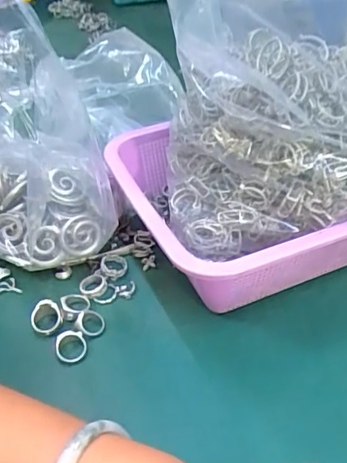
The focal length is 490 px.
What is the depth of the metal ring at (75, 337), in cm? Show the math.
Edges: (71, 330), (71, 364)
Real span ≈ 2.6 cm
Apparent span = 364 − 330 = 34 px
Distance from the camera = focal length × real span ÷ apparent span = 490 × 2.6 ÷ 34 = 37.5 cm
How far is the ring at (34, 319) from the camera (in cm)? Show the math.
Edges: (46, 298), (46, 335)
Real span ≈ 3.0 cm
Apparent span = 335 − 298 = 37 px
Distance from the camera = focal length × real span ÷ apparent span = 490 × 3.0 ÷ 37 = 39.7 cm
